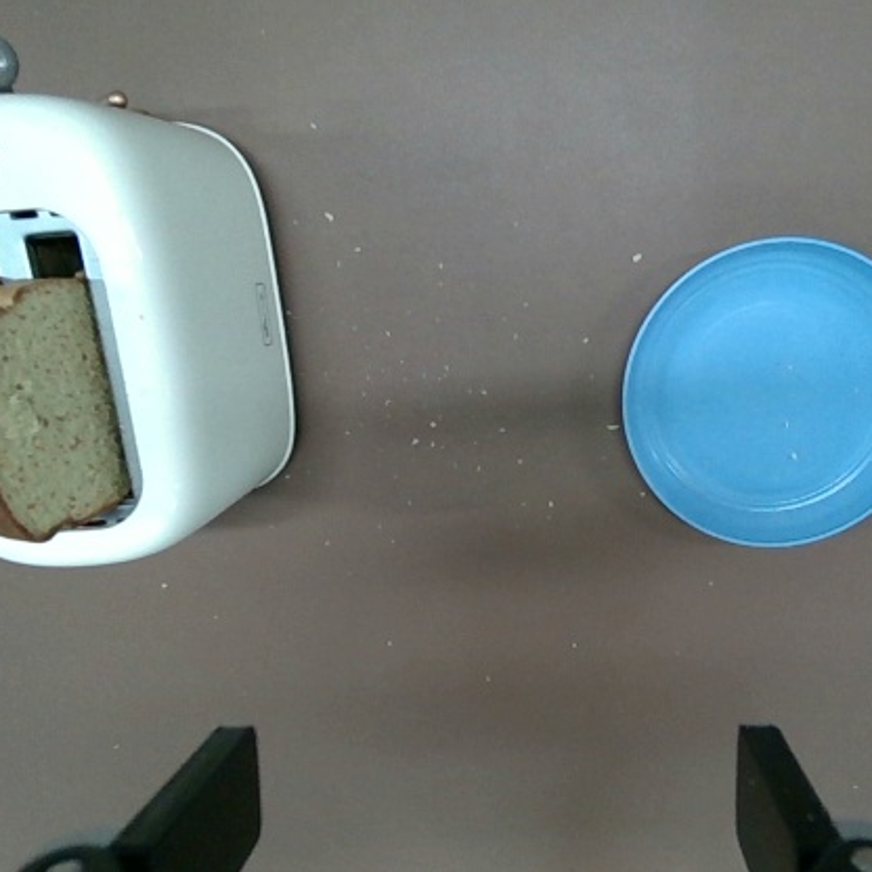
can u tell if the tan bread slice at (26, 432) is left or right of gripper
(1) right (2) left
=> (2) left
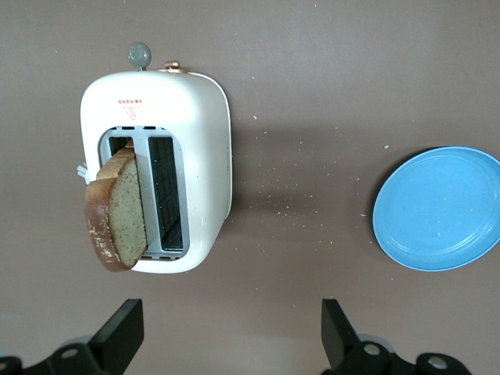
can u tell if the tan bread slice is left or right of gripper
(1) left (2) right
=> (1) left
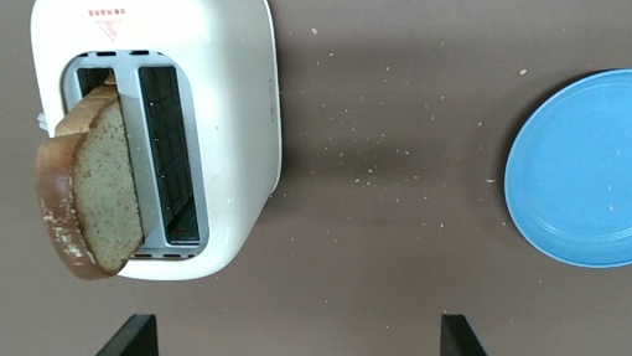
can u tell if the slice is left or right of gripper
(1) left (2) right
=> (1) left
